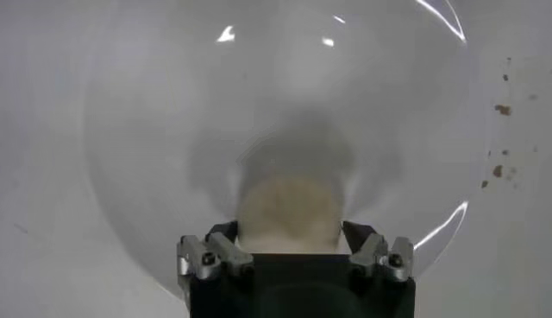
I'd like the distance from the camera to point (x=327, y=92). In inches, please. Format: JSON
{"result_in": 9.6}
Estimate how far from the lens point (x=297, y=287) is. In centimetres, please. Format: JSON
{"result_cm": 13.5}
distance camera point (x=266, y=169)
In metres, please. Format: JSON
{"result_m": 0.239}
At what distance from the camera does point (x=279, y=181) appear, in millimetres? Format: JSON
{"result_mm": 247}
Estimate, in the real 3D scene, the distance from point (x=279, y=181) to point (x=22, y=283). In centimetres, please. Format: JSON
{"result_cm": 21.8}
